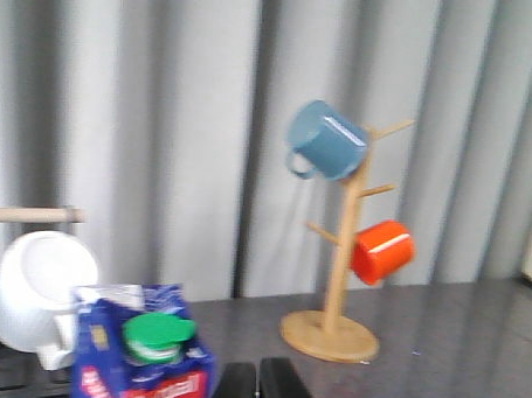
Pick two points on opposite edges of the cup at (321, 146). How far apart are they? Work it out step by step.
Actual size ~ 9.1 cm
Edges: (291, 125), (354, 170)
Size in pixels = sqrt((354 - 291)**2 + (170 - 125)**2) = 77 px
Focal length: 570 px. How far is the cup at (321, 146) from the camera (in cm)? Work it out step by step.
Depth = focal length * actual size / size in pixels = 570 * 9.1 / 77 = 67.4 cm
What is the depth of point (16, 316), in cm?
47.0
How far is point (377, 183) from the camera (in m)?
0.909
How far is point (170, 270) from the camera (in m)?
0.791
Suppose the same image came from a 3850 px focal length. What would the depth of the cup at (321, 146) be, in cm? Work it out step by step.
Depth = focal length * actual size / size in pixels = 3850 * 9.1 / 77 = 455.0 cm
